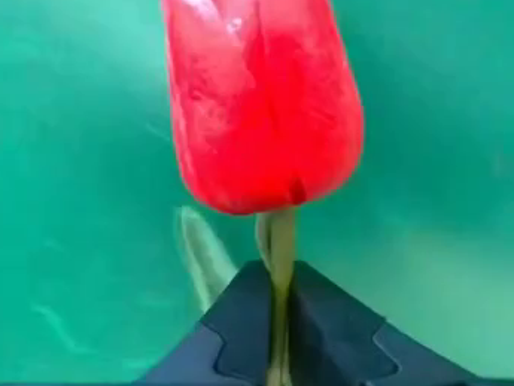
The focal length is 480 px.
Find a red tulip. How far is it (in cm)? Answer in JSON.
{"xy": [265, 100], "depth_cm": 8.3}
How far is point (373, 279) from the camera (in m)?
0.141
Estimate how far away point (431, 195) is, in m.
0.132
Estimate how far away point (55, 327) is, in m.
0.161
